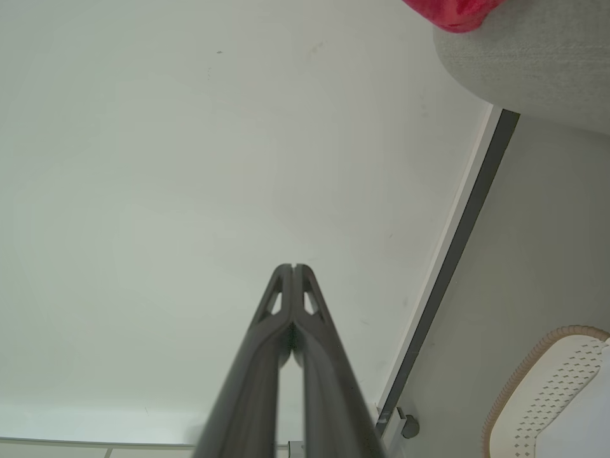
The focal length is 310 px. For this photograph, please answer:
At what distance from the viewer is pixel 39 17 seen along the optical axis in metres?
0.495

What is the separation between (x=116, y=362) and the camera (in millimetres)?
857

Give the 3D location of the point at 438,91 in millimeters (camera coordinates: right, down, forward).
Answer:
(249, -258, 609)

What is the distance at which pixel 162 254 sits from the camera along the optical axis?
2.342 ft

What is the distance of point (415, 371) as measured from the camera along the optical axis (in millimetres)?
941

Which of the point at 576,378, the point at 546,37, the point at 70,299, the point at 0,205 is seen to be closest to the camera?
the point at 546,37

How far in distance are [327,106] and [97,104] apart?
1.372 feet

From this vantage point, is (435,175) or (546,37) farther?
(435,175)

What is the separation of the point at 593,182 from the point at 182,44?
2.296ft

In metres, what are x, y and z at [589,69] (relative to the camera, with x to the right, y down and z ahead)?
(0.174, -0.098, 0.194)

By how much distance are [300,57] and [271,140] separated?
150 mm

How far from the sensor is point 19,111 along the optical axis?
550mm

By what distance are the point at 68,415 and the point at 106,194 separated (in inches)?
33.08

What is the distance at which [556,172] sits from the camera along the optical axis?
553 millimetres

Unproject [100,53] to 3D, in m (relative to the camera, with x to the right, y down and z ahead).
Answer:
(-0.346, -0.297, 0.529)

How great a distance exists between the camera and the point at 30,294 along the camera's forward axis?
721 mm

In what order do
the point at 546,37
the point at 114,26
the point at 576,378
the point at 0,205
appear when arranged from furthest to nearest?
the point at 0,205
the point at 114,26
the point at 576,378
the point at 546,37

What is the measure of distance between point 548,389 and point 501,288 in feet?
0.857

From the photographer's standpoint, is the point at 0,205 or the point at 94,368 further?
the point at 94,368

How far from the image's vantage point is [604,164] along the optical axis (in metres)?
0.473

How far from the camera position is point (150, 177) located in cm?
63.2

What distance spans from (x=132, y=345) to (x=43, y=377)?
31.9 centimetres

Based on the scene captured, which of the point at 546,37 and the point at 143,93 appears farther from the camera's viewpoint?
the point at 143,93
